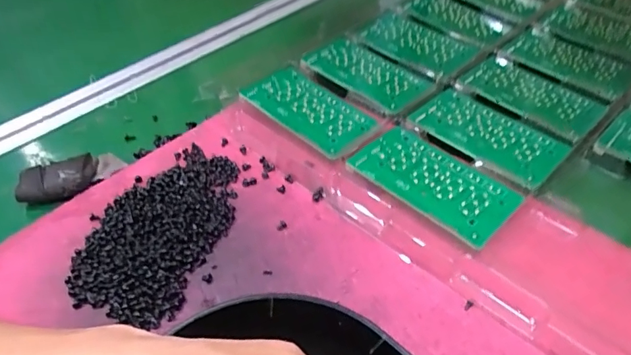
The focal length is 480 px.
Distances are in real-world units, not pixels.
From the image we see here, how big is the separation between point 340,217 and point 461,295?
0.087 m

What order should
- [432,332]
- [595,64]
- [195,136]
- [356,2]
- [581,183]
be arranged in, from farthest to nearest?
[356,2] → [595,64] → [195,136] → [581,183] → [432,332]

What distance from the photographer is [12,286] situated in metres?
0.293

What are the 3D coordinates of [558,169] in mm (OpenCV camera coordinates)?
(168, -6, 333)

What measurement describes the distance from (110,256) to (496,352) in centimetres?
22.6

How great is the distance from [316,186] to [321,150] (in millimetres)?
31

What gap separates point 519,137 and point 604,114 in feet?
0.251

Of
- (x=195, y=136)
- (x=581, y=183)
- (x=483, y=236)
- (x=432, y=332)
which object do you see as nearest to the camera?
(x=432, y=332)

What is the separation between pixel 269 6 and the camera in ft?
1.790

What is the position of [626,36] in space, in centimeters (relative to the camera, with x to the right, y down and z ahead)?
(29.0, -13.1, 45.0)

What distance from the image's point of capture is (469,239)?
0.288m

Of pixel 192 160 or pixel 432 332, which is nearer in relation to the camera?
pixel 432 332

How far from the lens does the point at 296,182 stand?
340mm

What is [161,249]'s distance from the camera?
295 millimetres

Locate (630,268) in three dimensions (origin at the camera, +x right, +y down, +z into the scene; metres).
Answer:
(0.183, 0.053, 0.280)

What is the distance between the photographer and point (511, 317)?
258 millimetres

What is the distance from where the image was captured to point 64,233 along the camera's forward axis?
1.030 feet

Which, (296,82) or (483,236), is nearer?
(483,236)

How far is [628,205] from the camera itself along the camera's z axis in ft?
1.034

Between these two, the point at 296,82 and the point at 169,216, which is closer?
the point at 169,216

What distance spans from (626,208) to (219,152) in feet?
0.932

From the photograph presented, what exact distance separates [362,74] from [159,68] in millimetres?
201

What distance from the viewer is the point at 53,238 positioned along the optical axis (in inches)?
12.30
